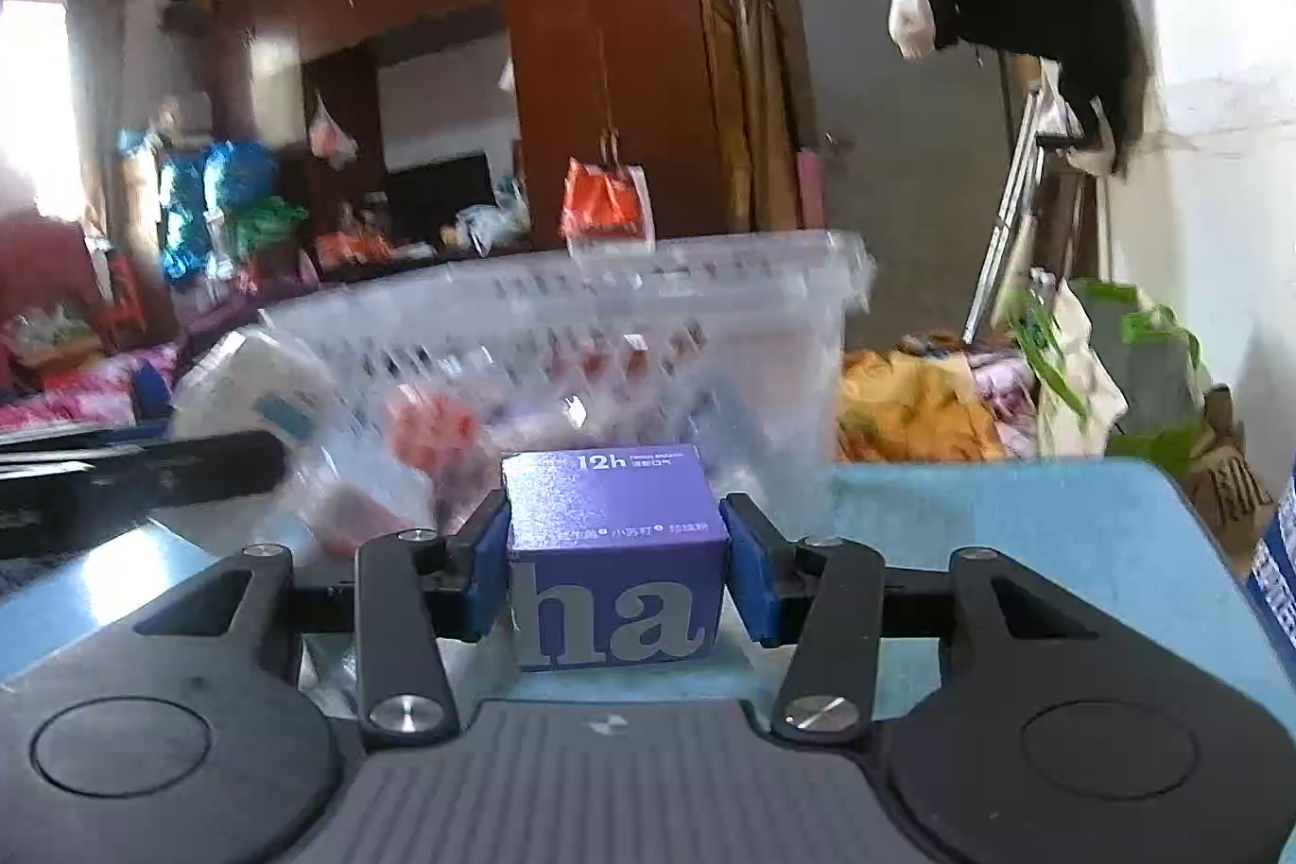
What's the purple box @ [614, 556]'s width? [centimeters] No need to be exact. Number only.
4
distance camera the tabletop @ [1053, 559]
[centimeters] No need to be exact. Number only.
24
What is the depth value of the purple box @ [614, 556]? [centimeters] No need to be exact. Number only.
12
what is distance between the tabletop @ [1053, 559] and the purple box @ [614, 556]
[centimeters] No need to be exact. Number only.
23
